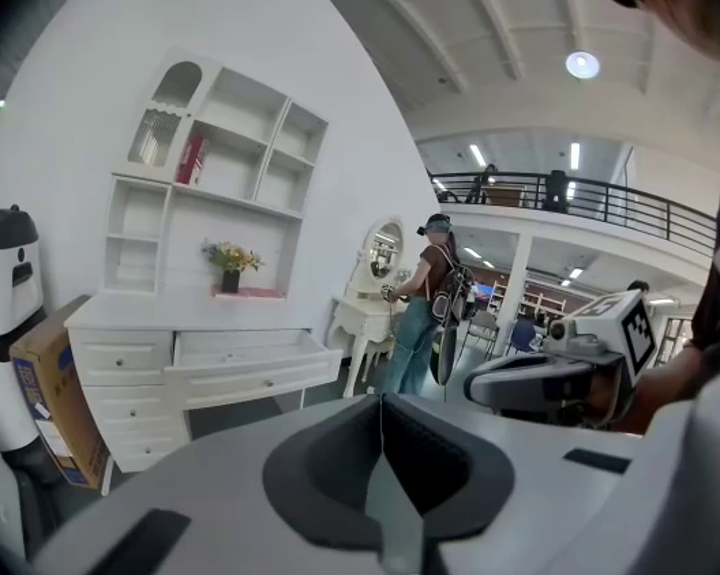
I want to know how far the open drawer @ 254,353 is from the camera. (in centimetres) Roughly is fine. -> Along the camera's viewing axis, the open drawer @ 254,353 is 80 centimetres out.
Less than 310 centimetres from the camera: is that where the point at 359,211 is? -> yes
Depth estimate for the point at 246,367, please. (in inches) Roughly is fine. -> The point at 246,367 lies at roughly 22 inches from the camera.
